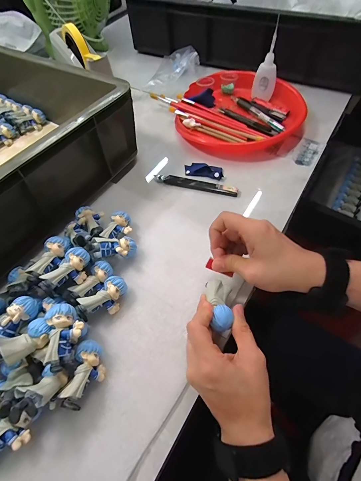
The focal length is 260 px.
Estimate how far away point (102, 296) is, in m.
0.292
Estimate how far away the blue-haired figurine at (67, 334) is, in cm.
25.9
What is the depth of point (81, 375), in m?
0.251
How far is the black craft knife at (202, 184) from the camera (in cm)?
42.7
